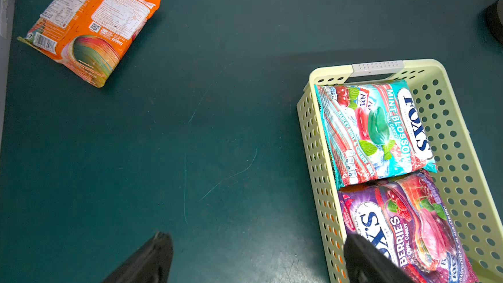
Is the orange bag near 89,25 leftward or rightward of the gripper? Tell me briefly.
Answer: Left, that's it.
In this picture, how far from the camera is the orange bag near 89,25, in millimetres? Tell me briefly.
Answer: Depth: 285 mm.
